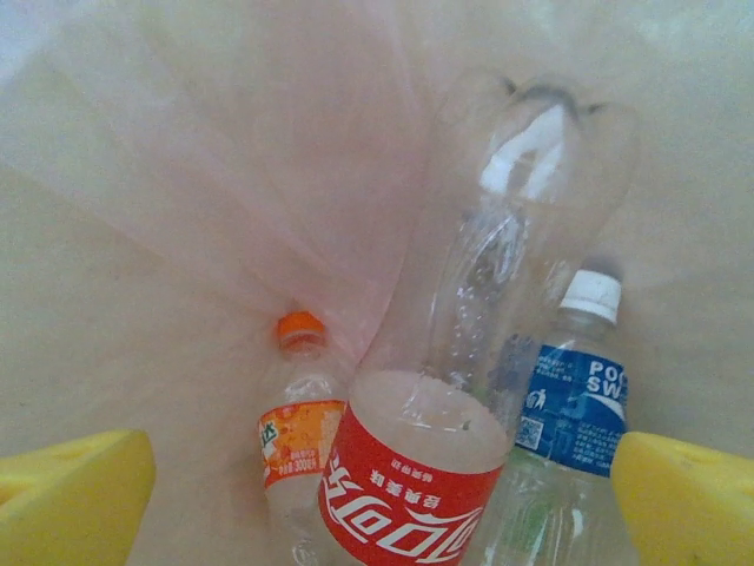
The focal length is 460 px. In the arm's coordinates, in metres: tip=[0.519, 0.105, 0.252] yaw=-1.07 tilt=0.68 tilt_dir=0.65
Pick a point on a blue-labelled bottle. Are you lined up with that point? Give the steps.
Blue-labelled bottle: pixel (554, 515)
Spot straight below the gripper: (403, 425)
Error right in the image ~ 0.059 m
Error up in the image ~ -0.042 m
Image right, in the arm's axes = (cos(yaw), sin(yaw)) = (cos(-1.07), sin(-1.07)) = (0.480, -0.877)
Image up, in the arm's axes = (-sin(yaw), cos(yaw)) = (0.877, 0.480)
Move = error right * image right + error up * image up = 0.059 * (0.480, -0.877) + (-0.042) * (0.877, 0.480) = (-0.009, -0.072) m
Goal = tip + move = (0.519, 0.105) + (-0.009, -0.072) = (0.510, 0.033) m
Distance to move = sqrt((-0.009)**2 + (-0.072)**2) = 0.073 m
Lined up (within 0.02 m)? 0.073 >= 0.02, so no
